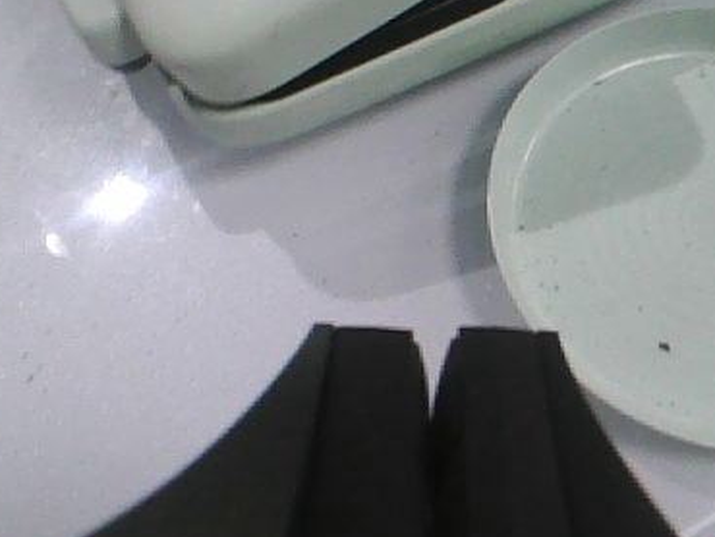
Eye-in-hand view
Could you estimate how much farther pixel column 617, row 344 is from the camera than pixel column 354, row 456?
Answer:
My estimate is 257 millimeters.
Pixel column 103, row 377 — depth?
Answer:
It's about 366 millimeters away.
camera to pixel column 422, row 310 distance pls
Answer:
Close to 365 millimeters.
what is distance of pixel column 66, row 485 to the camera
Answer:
353 millimeters, roughly.
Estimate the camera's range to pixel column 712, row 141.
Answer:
Looks like 374 millimeters.
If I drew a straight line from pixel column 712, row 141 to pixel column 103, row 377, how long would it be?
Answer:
Just about 254 millimeters.
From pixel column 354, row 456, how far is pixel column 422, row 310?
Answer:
The distance is about 275 millimeters.
